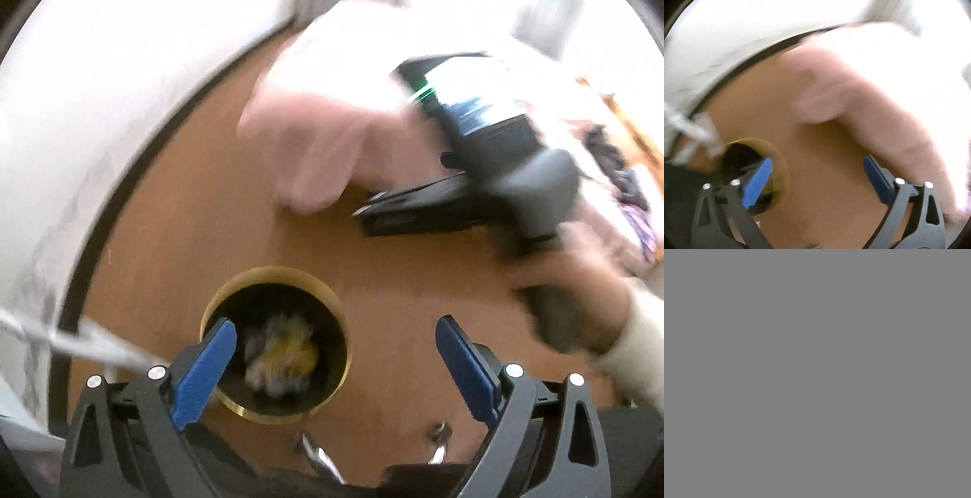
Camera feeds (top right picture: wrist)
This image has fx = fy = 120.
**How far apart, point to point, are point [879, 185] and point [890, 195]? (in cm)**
Around 2.0 centimetres

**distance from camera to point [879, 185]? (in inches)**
Around 3.2 inches

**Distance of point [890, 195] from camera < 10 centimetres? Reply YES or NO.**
YES

